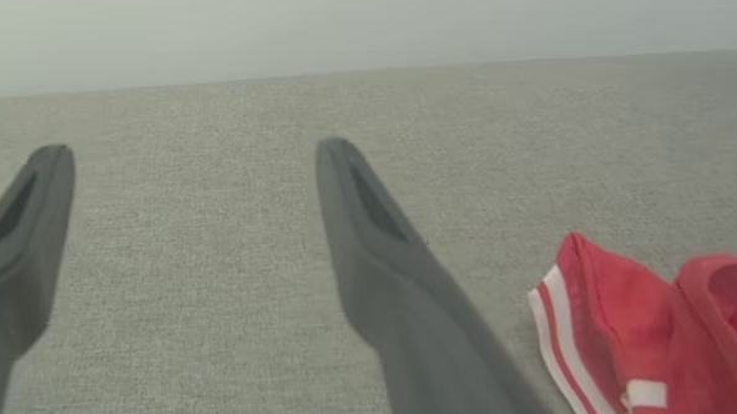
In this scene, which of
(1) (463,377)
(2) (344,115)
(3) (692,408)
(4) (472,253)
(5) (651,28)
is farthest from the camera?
(5) (651,28)

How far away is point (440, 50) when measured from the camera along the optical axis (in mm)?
701

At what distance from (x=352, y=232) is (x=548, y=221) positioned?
0.263 m

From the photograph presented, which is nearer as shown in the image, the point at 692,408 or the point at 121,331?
the point at 692,408

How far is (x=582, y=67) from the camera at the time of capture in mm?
505

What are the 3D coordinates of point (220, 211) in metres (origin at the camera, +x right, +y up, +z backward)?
(-0.079, -0.003, -0.327)

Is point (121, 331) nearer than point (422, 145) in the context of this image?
Yes

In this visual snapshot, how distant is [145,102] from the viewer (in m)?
0.445

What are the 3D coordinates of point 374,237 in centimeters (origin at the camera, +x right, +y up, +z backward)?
(0.1, -0.4, -8.6)

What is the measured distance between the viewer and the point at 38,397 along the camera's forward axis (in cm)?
23.1

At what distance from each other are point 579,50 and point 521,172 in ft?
1.392

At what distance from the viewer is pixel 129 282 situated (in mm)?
282

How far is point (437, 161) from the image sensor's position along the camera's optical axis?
37.7cm

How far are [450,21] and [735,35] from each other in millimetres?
324

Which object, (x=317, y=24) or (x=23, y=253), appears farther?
(x=317, y=24)

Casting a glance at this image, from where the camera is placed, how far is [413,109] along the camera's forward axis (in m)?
0.435

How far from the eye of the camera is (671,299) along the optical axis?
8.89 inches

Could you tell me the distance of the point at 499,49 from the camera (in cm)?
71.4

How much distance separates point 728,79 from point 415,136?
0.811 ft

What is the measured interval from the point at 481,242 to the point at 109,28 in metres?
0.493

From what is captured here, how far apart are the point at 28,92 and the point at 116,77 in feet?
0.364

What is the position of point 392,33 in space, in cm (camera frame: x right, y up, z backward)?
(2.8, 19.3, -67.9)

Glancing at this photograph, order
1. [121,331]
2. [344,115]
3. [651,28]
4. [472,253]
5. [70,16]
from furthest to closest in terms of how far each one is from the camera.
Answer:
[651,28]
[70,16]
[344,115]
[472,253]
[121,331]
